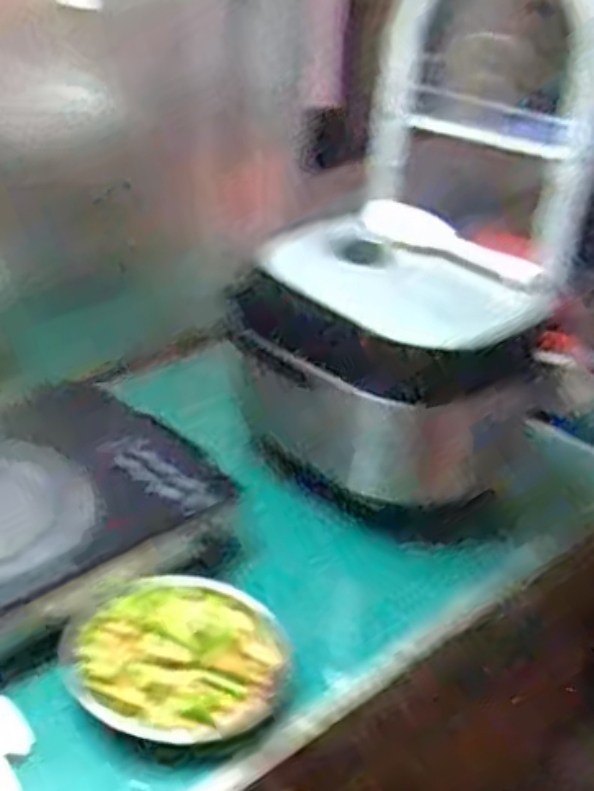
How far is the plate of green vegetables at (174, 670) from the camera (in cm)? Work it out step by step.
Edges: (59, 656), (290, 656)
Real size ≈ 21.1 cm
Apparent size = 290 - 59 = 231 px
Focal length ≈ 990 px
Depth = focal length × real size / apparent size = 990 × 21.1 / 231 = 90.4 cm
